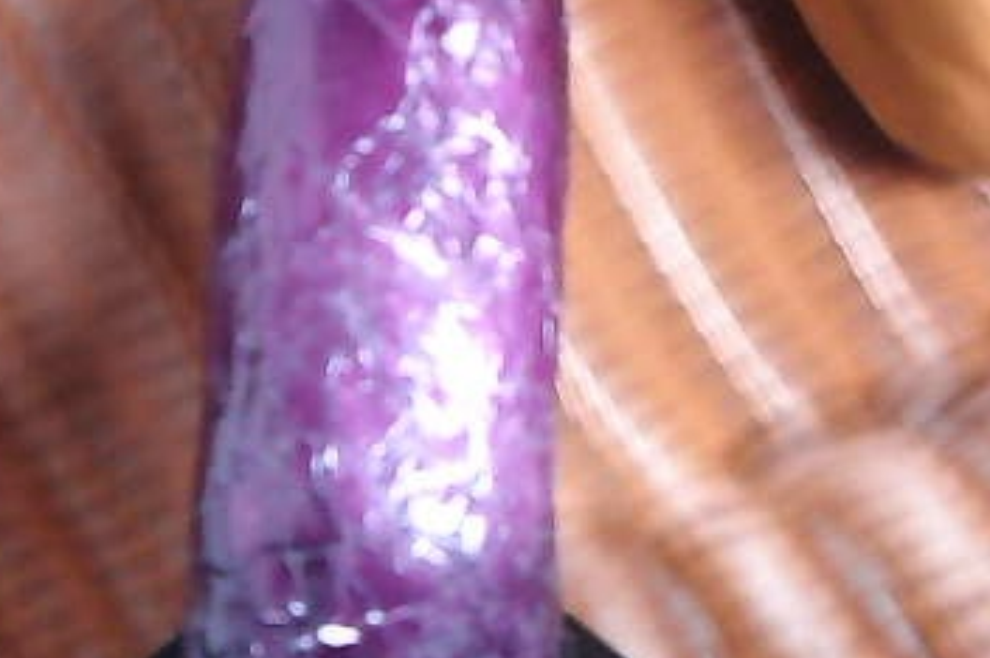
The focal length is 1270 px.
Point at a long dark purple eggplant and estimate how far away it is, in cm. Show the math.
Location: (406, 428)
Opposite edges: (215, 400), (556, 398)
Apparent size = √((556 - 215)² + (400 - 398)²) = 341 px
Actual size ≈ 2.5 cm
Depth = focal length × actual size / apparent size = 1270 × 2.5 / 341 = 9.3 cm
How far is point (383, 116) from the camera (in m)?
0.090
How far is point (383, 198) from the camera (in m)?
0.089
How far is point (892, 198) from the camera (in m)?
0.182
